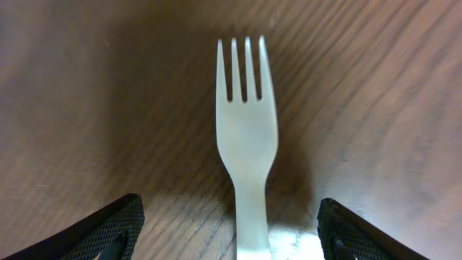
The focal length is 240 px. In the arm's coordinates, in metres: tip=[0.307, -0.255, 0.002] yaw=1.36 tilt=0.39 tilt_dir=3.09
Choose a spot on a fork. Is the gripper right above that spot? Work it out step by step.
Fork: at (246, 118)
Where the gripper would land: (230, 204)
Gap right in the image: about 0.007 m
Gap up in the image: about 0.038 m
Image right, in the arm's axes = (cos(yaw), sin(yaw)) = (cos(1.36), sin(1.36)) = (0.209, 0.978)
Image up, in the arm's axes = (-sin(yaw), cos(yaw)) = (-0.978, 0.209)
Move = gap right * image right + gap up * image up = 0.007 * (0.209, 0.978) + 0.038 * (-0.978, 0.209) = (-0.036, 0.015) m
New position = tip + move = (0.307, -0.255) + (-0.036, 0.015) = (0.271, -0.240) m
Distance to move = sqrt((-0.036)^2 + 0.015^2) = 0.039 m
Lined up (within 0.02 m)? 0.039 >= 0.02, so no
